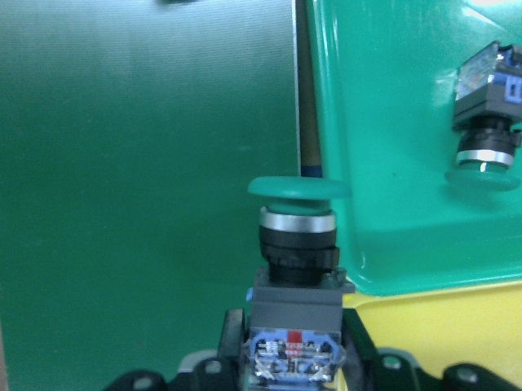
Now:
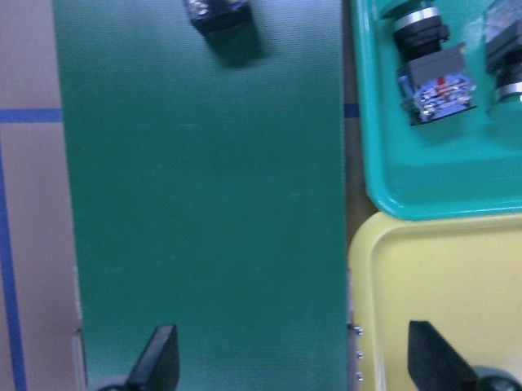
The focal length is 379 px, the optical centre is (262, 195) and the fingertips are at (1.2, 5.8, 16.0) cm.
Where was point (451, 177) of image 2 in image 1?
[419, 242]
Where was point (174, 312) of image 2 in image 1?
out of view
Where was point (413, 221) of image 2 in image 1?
[381, 297]
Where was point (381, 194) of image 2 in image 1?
[349, 270]
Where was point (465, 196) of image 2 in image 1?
[433, 267]
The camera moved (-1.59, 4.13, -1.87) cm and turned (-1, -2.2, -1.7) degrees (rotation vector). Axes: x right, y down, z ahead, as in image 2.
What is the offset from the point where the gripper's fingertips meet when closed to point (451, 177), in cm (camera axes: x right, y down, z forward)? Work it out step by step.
In image 1: (419, 242)
Lens distortion: small
With the camera's turn undone = (419, 242) rotated by (1, 2.2, 1.7) degrees = (435, 241)
Disparity in y = 241 - 177 = 64 px
Pixels from centre = 241 - 195 = 46 px
Depth = (focal length · move down - pixels from centre · move ahead) / disparity = (379 · 4.13 - 46 · (-1.87)) / 64 = (1565.27 - (-86.02)) / 64 = 1651.29 / 64 = 25.8 cm
Right of the camera = (x - centre x) · depth / focal length = (451 - 262) · 25.8 / 379 = 12.9 cm
Down from the camera = (y - centre y) · depth / focal length = (177 - 195) · 25.8 / 379 = -1.2 cm
Offset = (right, down, depth) - fingertips = (12.9, -1.2, 25.8) - (1.2, 5.8, 16.0) = (11.7, -7.0, 9.8) cm
Between the fingers? no
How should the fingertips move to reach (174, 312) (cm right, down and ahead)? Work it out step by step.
In image 1: out of view, so can't triangulate
Depth by eye ≈ 21.5 cm
Right of the camera = (x - centre x) · depth / focal length = (174 - 262) · 21.5 / 379 = -5.0 cm
Down from the camera = (y - centre y) · depth / focal length = (312 - 195) · 21.5 / 379 = 6.6 cm
Offset = (right, down, depth) - fingertips = (-5.0, 6.6, 21.5) - (1.2, 5.8, 16.0) = (-6.2, 0.8, 5.5) cm
Between the fingers? no
